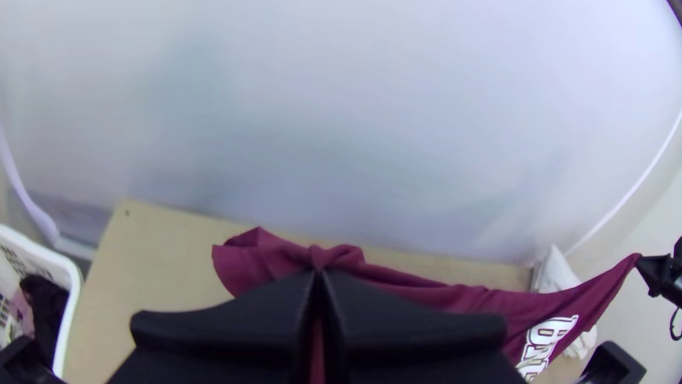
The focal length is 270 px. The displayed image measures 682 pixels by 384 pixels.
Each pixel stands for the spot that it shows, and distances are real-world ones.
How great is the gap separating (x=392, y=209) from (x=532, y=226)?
1.595 ft

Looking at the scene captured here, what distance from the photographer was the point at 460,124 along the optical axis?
0.385 metres

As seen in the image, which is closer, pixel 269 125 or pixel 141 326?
pixel 141 326

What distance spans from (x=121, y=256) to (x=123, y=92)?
0.763 feet

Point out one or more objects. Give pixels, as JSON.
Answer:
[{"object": "white basket", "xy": [66, 278]}]

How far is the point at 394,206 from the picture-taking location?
1.692ft

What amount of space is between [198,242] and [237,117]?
18.6cm

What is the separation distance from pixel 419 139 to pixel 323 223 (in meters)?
0.249

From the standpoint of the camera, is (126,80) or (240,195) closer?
(126,80)

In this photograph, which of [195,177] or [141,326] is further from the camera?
[195,177]

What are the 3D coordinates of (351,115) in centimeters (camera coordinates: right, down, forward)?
(1.6, -10.5, 36.1)

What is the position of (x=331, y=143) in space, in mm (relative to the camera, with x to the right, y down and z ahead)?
(-13, -71, 394)

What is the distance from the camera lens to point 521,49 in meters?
0.285

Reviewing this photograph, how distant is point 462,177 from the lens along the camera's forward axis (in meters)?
0.474

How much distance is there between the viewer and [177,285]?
291 millimetres

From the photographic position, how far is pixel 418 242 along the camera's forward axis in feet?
2.046

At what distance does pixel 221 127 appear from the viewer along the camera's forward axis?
13.66 inches

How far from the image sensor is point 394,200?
504mm
